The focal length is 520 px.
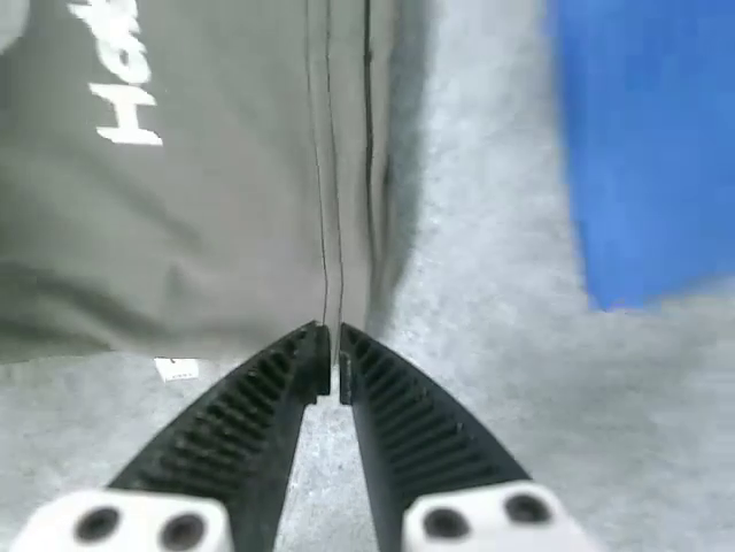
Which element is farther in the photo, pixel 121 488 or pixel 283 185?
pixel 283 185

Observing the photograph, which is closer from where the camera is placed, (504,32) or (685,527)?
(504,32)

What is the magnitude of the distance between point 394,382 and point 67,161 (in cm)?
16.6

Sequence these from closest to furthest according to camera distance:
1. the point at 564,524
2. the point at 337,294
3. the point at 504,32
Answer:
1. the point at 564,524
2. the point at 504,32
3. the point at 337,294

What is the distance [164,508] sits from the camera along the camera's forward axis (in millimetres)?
74

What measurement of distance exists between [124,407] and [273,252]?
0.364 ft

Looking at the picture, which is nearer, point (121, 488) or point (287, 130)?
point (121, 488)

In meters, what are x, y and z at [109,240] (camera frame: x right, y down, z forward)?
(-0.102, -0.011, 0.212)

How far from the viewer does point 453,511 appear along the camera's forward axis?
0.249 ft

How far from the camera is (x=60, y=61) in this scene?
19.4 centimetres

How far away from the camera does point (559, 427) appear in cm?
24.7

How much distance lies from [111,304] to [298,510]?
13.8 cm

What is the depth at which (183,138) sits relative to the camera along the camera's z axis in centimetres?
20.2

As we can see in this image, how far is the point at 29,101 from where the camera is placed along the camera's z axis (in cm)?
19.9

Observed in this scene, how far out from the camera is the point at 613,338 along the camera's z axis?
230 millimetres

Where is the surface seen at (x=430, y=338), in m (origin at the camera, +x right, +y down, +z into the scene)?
(0.031, 0.031, 0.232)

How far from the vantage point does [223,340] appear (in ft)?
0.76

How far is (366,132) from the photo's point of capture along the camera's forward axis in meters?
0.20

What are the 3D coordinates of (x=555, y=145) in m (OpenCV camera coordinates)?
(0.074, -0.047, 0.200)

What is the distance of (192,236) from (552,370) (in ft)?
0.55

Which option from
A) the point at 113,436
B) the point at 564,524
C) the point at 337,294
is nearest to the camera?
the point at 564,524

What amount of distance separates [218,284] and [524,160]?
0.14 metres
